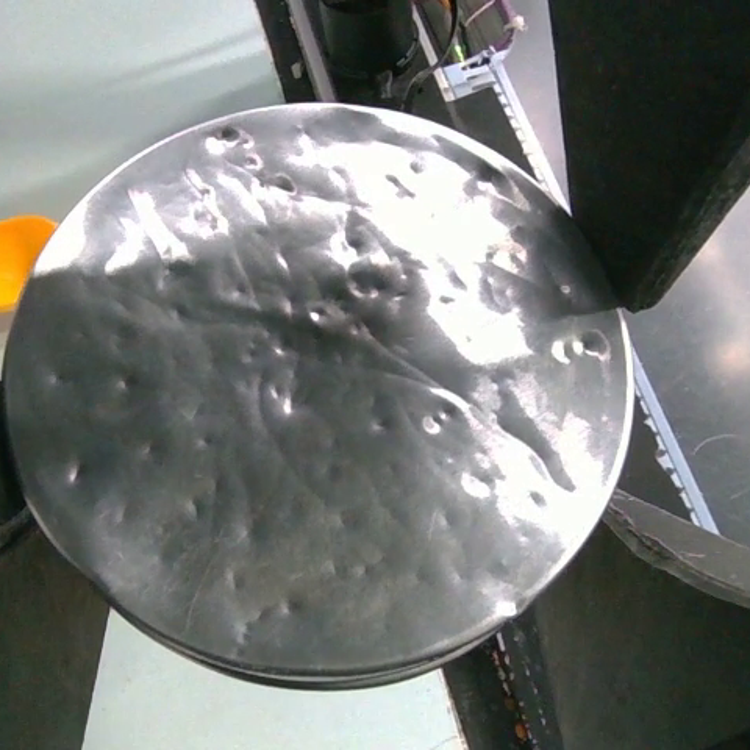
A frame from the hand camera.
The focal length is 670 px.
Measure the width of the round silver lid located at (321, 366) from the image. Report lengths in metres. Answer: 0.081 m
